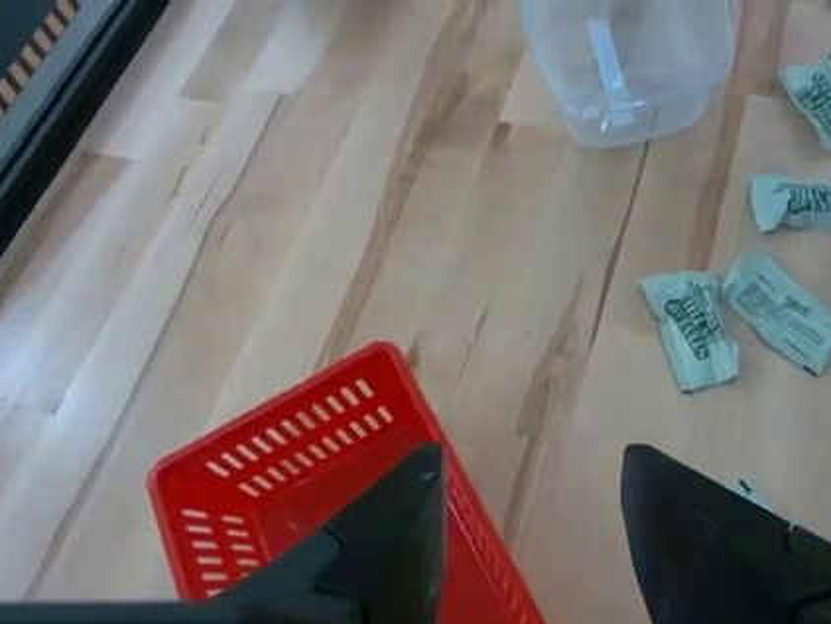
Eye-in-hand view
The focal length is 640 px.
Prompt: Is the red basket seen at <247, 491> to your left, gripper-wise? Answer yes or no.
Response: Yes.

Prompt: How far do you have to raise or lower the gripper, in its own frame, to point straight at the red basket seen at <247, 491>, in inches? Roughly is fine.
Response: 4 down

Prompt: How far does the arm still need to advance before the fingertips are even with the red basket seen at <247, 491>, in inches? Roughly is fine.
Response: 6

